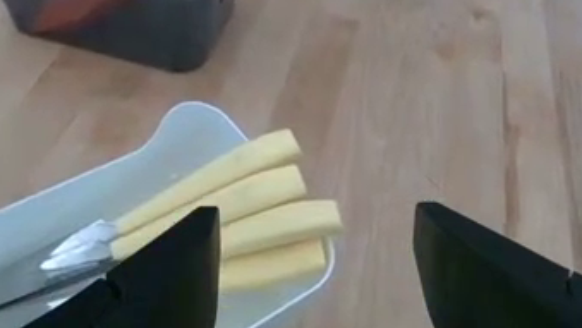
range to point (575, 222) (cm) ... 41.4
camera proximity point (30, 244) vs point (158, 301) ... point (158, 301)
point (522, 234) or point (351, 48) farther away ... point (351, 48)
depth of point (380, 109) (cm) ... 46.3
est. distance point (158, 301) to point (138, 97) (cm) ... 38.7
